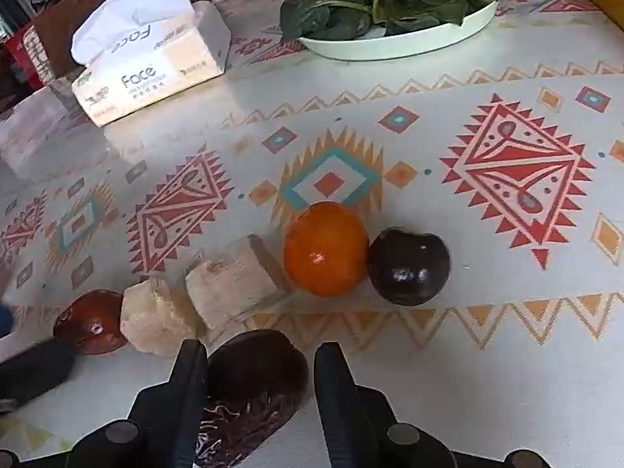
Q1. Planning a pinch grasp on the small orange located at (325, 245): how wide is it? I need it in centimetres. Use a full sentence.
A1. The small orange located at (325, 245) has a width of 2.9 cm.

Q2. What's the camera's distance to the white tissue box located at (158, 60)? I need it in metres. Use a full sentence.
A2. In camera coordinates, the white tissue box located at (158, 60) has a depth of 0.324 m.

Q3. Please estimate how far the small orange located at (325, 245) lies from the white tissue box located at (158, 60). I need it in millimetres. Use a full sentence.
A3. As the crow flies, the small orange located at (325, 245) to the white tissue box located at (158, 60) is 262 mm.

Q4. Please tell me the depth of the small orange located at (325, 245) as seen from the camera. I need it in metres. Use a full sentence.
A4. The depth of the small orange located at (325, 245) is 0.140 m.

